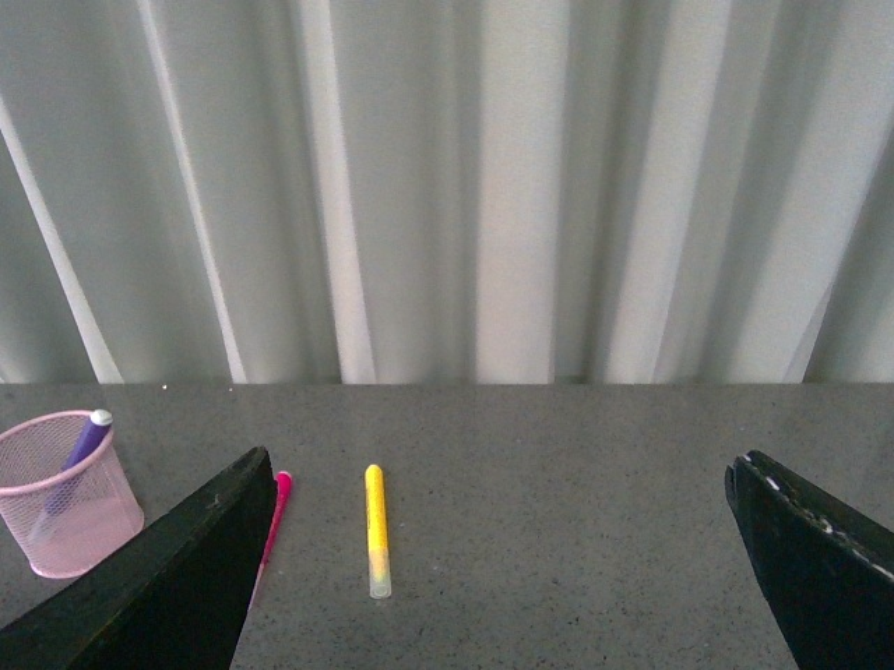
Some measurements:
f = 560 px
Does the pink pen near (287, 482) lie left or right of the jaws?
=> left
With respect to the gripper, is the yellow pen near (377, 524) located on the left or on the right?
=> left
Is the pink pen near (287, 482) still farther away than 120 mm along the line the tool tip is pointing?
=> yes
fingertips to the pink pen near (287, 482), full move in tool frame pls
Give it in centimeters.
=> left by 15, down by 29, forward by 29
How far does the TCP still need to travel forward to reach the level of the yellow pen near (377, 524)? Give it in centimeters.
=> 24
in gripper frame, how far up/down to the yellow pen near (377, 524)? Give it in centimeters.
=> down by 29
